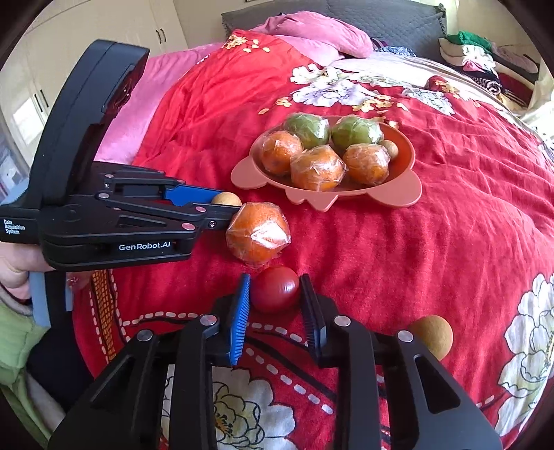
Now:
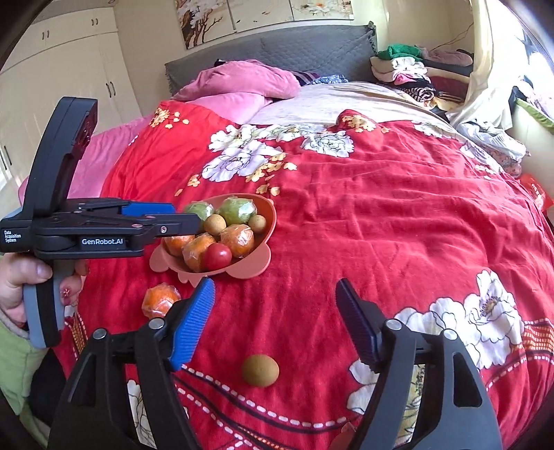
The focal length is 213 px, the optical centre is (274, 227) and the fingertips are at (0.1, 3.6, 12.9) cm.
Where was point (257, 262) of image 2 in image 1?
[404, 191]
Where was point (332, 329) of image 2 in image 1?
[494, 284]
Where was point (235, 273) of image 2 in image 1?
[381, 198]
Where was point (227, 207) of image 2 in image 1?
[353, 123]
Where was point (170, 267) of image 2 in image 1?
[270, 182]
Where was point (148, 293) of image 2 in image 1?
[244, 209]
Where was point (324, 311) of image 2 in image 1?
[487, 262]
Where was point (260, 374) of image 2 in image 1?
[445, 342]
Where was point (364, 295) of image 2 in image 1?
[515, 251]
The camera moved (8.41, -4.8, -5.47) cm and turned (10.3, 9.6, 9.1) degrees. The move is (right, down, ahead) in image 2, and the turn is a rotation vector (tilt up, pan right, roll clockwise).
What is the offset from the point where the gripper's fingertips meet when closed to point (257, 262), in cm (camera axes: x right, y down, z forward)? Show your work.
Same point in image 1: (404, 191)
Lens distortion: too large to triangulate
Depth ≈ 19.9 cm
Right of the camera = (x - centre x) · depth / focal length = (257 - 274) · 19.9 / 213 = -1.6 cm
Down from the camera = (y - centre y) · depth / focal length = (262 - 227) · 19.9 / 213 = 3.3 cm
Offset = (right, down, depth) - fingertips = (-1.6, 3.3, 19.9) - (0.1, 3.6, 12.9) = (-1.7, -0.3, 7.0) cm
Between the fingers? no
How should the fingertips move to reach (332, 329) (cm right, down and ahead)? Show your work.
Same point in image 1: (494, 284)
Lens distortion: too large to triangulate
Depth ≈ 14.5 cm
Right of the camera ≈ 4.4 cm
Down from the camera ≈ 7.7 cm
Offset = (right, down, depth) - fingertips = (4.4, 7.7, 14.5) - (0.1, 3.6, 12.9) = (4.3, 4.1, 1.6) cm
Between the fingers? no
